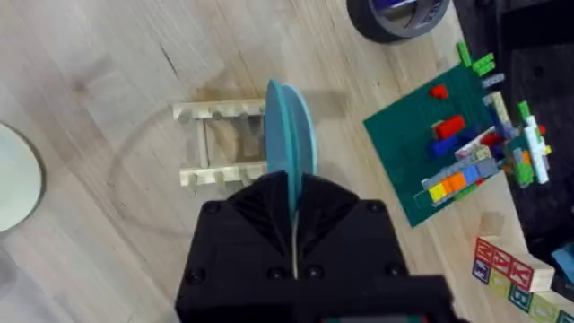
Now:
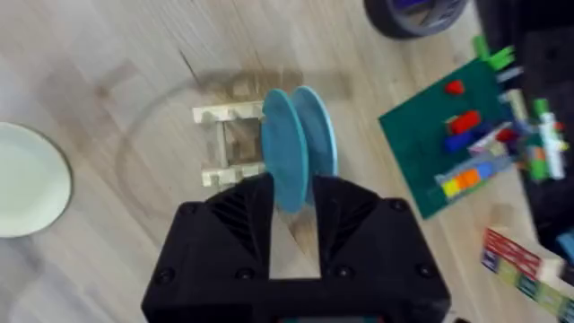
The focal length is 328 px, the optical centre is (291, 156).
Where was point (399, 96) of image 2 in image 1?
[384, 99]
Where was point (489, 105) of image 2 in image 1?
[474, 110]
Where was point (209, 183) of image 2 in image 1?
[186, 183]
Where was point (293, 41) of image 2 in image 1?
[277, 41]
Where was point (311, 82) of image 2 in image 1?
[295, 82]
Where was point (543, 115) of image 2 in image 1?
[526, 118]
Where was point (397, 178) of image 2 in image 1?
[383, 182]
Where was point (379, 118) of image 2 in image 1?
[364, 121]
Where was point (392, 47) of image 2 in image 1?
[376, 50]
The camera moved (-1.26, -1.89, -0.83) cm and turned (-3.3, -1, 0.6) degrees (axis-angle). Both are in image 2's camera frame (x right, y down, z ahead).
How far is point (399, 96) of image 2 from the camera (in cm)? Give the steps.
Same point in image 1: (384, 99)
Lens distortion: small
With the camera's turn undone = (384, 99) rotated by (3.3, 1, -0.6) degrees = (391, 78)
Shift in y = 78 − 96 = -18 px
Pixels from centre = 78 − 156 = -78 px
Depth = (focal length × move down − pixels from centre × move ahead) ÷ shift = (328 × (-1.89) − (-78) × (-0.83)) ÷ (-18) = (-619.92 − 64.74) ÷ (-18) = -684.66 ÷ (-18) = 38.0 cm
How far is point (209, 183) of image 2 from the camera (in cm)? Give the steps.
Same point in image 1: (186, 183)
Lens distortion: small
With the camera's turn undone = (186, 183) rotated by (3.3, 1, -0.6) degrees = (193, 165)
Shift in y = 165 − 183 = -18 px
Pixels from centre = 165 − 156 = 9 px
Depth = (focal length × move down − pixels from centre × move ahead) ÷ shift = (328 × (-1.89) − 9 × (-0.83)) ÷ (-18) = (-619.92 − (-7.47)) ÷ (-18) = -612.45 ÷ (-18) = 34.0 cm
